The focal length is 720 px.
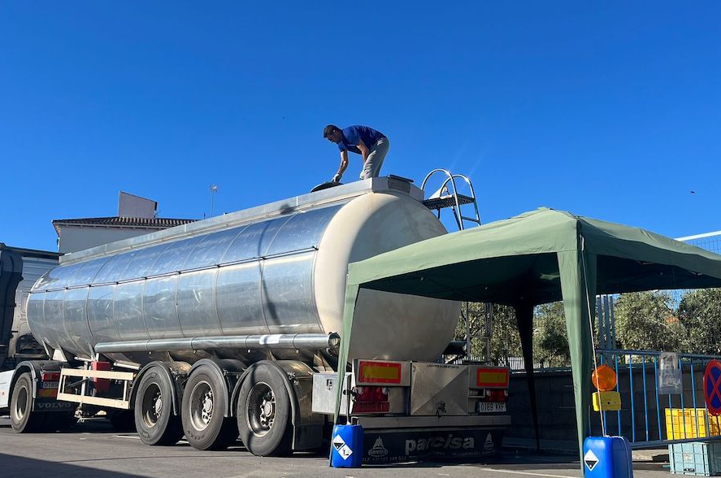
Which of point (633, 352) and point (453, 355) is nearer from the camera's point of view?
point (633, 352)

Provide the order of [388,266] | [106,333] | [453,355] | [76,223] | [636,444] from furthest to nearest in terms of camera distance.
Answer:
[76,223], [106,333], [453,355], [388,266], [636,444]

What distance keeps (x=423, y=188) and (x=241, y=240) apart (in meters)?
2.88

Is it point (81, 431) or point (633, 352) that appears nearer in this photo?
point (633, 352)

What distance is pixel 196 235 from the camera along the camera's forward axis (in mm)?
12651

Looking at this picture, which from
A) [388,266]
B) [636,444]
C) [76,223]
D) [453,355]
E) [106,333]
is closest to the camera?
[636,444]

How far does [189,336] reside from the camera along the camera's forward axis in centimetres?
1159

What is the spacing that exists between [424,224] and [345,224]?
1295 millimetres

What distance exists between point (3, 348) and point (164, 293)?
282 inches

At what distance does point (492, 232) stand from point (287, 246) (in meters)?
3.32

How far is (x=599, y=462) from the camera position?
6.22 meters

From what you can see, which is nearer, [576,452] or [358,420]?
[358,420]

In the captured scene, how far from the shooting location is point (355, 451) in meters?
8.25

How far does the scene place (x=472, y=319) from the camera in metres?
11.1

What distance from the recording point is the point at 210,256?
1143 centimetres

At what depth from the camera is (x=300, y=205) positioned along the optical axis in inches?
422

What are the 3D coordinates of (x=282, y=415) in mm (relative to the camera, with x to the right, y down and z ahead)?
(-999, 2273, 9230)

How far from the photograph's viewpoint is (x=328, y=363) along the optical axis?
32.1 feet

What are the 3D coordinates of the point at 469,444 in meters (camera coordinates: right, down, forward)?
(1.46, 2.75, 9.52)

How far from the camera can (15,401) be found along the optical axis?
15304mm

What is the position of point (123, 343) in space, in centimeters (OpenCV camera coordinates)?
(-423, 187, 1298)

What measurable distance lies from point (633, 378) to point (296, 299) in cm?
542

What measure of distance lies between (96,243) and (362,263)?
107 ft
